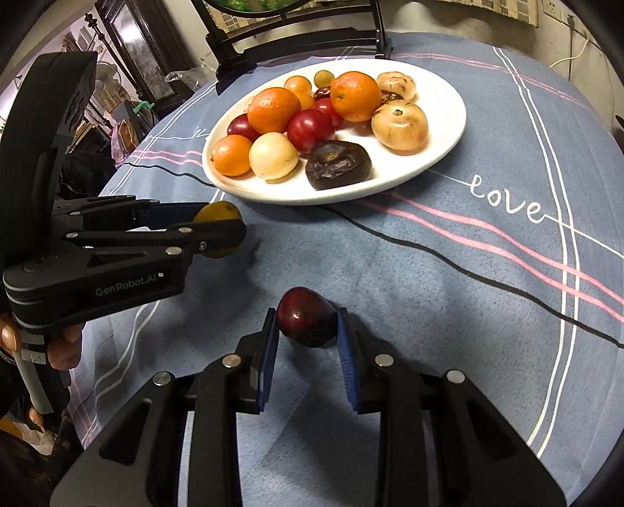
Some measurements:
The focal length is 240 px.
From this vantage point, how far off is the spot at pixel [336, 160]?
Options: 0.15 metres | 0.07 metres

0.15 metres

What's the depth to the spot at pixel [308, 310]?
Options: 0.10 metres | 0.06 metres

0.10 metres

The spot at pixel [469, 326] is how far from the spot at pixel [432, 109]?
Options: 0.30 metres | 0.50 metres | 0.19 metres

0.19 metres

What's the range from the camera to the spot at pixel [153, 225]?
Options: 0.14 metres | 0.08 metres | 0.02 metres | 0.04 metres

0.14 metres

